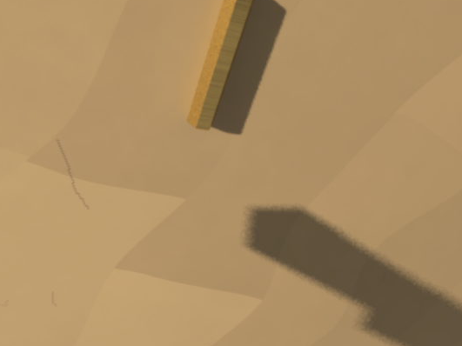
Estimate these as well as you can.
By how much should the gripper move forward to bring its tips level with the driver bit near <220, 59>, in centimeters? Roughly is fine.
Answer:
7 centimeters.
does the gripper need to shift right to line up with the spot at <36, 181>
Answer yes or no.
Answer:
No.
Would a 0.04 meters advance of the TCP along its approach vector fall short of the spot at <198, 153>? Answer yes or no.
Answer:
Yes.
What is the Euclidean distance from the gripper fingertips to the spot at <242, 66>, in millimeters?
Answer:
80 millimeters.
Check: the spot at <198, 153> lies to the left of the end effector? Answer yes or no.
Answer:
Yes.
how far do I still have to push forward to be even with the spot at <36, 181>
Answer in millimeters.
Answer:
57 millimeters.
